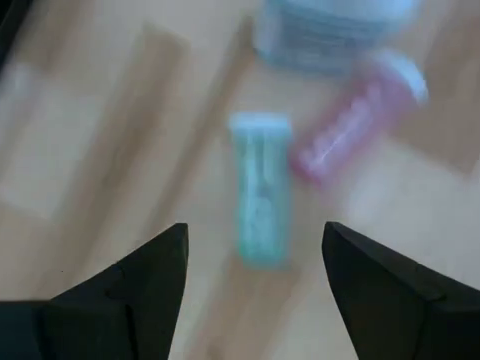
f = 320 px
[request] Measuring the white cap near (388,56)'s sideways offset from the gripper along the camera's right-to-left axis, is it positive or negative?
[reply] Negative
[request] After spinning the image a half circle, would the white cap near (388,56) lie right or left of centre?
[reply] Left
